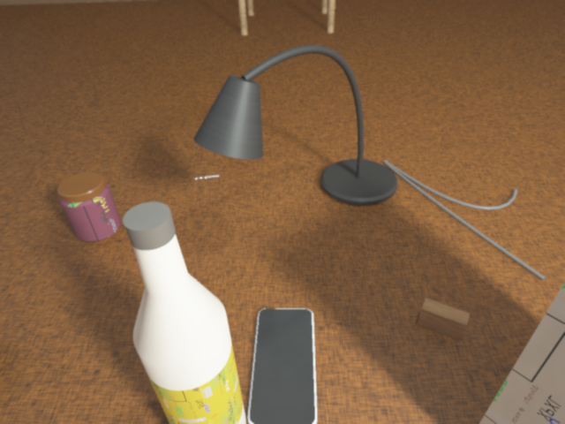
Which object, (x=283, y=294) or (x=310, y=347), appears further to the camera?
(x=283, y=294)

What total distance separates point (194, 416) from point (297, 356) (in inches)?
7.01

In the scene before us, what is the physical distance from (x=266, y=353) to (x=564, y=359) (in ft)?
1.056

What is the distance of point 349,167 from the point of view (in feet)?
2.711

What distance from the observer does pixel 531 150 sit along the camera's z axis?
89.2cm

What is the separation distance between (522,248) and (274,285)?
41.1 cm

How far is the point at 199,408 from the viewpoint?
1.121 ft

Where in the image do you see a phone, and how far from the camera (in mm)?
[283,368], 485 mm

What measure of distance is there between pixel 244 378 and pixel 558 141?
2.926 feet

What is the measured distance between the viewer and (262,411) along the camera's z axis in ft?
1.462

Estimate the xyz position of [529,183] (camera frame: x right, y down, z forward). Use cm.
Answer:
(49.4, -5.7, 79.2)

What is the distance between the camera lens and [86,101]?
120.4 centimetres

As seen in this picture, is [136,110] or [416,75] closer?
[136,110]

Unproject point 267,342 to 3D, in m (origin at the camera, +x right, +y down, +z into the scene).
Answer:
(-0.020, 0.170, 0.515)

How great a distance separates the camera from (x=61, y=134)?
1029 millimetres

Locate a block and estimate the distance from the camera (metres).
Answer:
[443, 319], 0.510 metres

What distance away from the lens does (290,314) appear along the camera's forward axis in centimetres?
54.9

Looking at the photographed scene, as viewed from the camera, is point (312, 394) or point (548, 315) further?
point (312, 394)

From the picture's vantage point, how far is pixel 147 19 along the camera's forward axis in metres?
2.044
